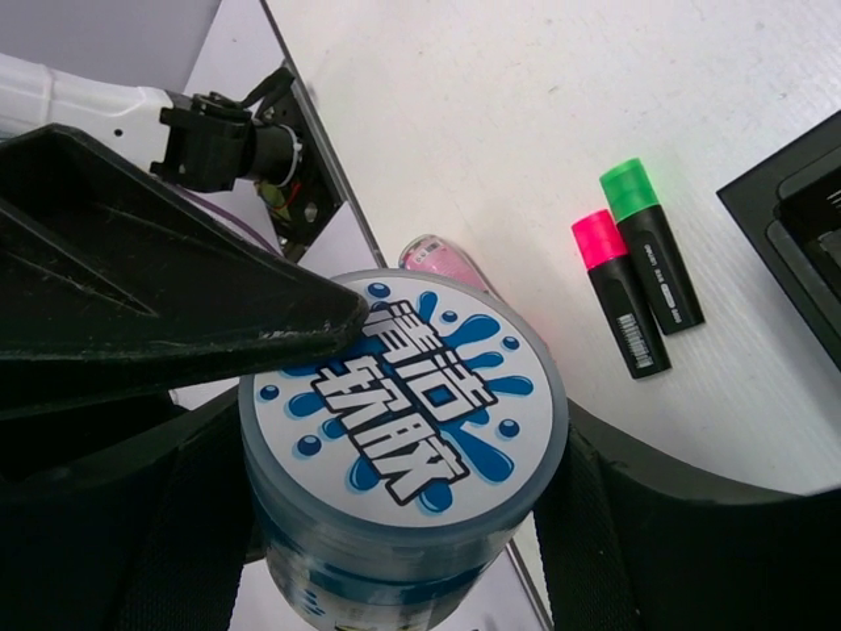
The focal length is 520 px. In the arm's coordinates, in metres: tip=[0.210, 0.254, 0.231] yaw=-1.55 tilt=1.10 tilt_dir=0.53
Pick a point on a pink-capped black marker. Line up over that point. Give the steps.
Pink-capped black marker: at (597, 235)
Where the gripper would land: (399, 380)
Gap right in the image: about -0.032 m (as if seen from straight overhead; perspective puts the point's pixel right of the landing spot)
Gap up in the image: about 0.073 m
Image right, in the arm's axes = (cos(yaw), sin(yaw)) = (cos(-1.55), sin(-1.55)) = (0.021, -1.000)
Image up, in the arm's axes = (-sin(yaw), cos(yaw)) = (1.000, 0.021)
Move = gap right * image right + gap up * image up = -0.032 * (0.021, -1.000) + 0.073 * (1.000, 0.021) = (0.072, 0.034) m
New position = tip + move = (0.210, 0.254) + (0.072, 0.034) = (0.282, 0.288) m
Distance to move = sqrt(0.072^2 + 0.034^2) = 0.080 m
Already lined up (within 0.02 m)? 0.080 >= 0.02, so no
